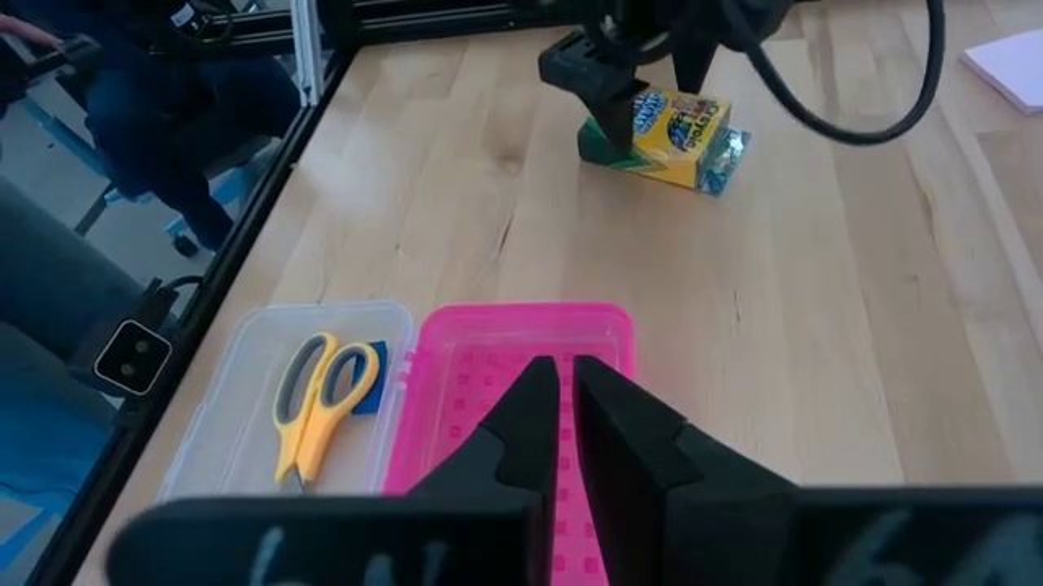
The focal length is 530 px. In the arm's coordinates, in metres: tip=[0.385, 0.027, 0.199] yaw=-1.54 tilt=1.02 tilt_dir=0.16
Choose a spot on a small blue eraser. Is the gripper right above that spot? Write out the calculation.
Small blue eraser: at (377, 393)
Spot straight below the gripper: (619, 564)
Offset right in the picture ≈ -0.148 m
Offset up in the picture ≈ 0.107 m
Picture right, in the arm's axes = (cos(yaw), sin(yaw)) = (cos(-1.54), sin(-1.54)) = (0.031, -1.000)
Picture up, in the arm's axes = (-sin(yaw), cos(yaw)) = (1.000, 0.031)
Move = offset right · picture right + offset up · picture up = -0.148 · (0.031, -1.000) + 0.107 · (1.000, 0.031) = (0.102, 0.151) m
Target = tip + move = (0.385, 0.027) + (0.102, 0.151) = (0.487, 0.178) m
Distance to move = √(0.102² + 0.151²) = 0.182 m
Lined up (within 0.02 m)? 0.182 ≥ 0.02, so no
